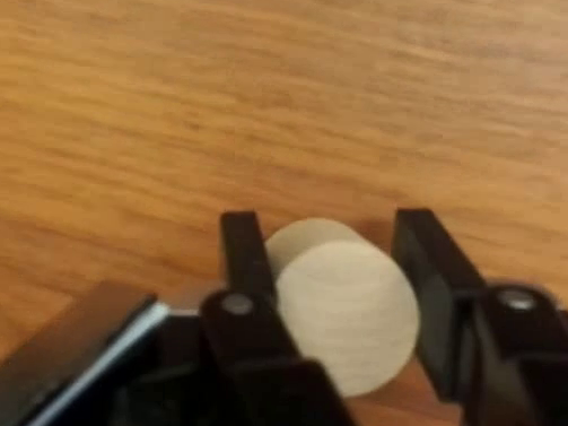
[request] Give an estimate of the distance between the point at x=166, y=176 and the point at x=241, y=267. [centimeters]
[reply] 5.6 centimeters.
[request] how far past the point at x=273, y=403 is the point at x=239, y=295, depth-wise
[centimeters]
[reply] 3.1 centimeters.
[request] What is the distance between the camera and the point at x=539, y=325 in centimeters?
[reply] 12.6 centimeters.
